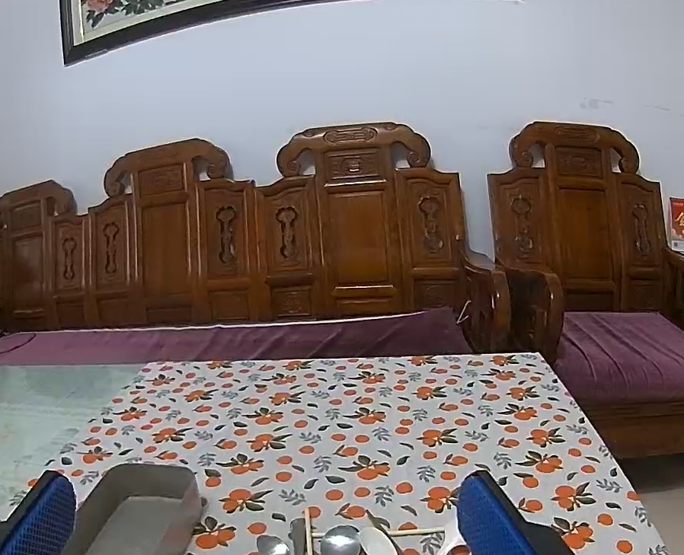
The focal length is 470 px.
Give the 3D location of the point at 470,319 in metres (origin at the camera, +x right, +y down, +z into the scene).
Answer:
(0.369, 0.111, 1.307)

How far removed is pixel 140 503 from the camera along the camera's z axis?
19.81 inches

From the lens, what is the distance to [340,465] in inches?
23.33

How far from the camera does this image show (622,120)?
1474mm

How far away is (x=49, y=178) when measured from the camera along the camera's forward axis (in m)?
1.724

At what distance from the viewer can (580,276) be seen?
4.928ft

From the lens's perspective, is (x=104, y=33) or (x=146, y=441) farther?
(x=104, y=33)

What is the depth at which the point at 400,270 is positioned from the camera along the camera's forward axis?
1564 millimetres

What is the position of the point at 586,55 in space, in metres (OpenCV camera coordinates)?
(0.936, -0.851, 1.444)

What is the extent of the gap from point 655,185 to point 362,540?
5.512 ft

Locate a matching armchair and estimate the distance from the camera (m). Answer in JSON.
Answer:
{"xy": [613, 275], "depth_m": 1.478}

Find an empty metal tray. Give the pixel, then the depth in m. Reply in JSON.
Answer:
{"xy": [127, 542], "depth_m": 0.432}

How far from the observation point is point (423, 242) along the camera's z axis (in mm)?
1560

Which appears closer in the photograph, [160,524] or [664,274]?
[160,524]

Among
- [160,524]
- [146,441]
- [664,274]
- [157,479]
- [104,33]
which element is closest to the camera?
[160,524]

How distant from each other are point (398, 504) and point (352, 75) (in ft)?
4.712

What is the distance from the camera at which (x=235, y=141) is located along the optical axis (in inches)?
64.46

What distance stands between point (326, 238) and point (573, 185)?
90.7cm

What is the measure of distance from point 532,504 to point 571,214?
4.184 ft
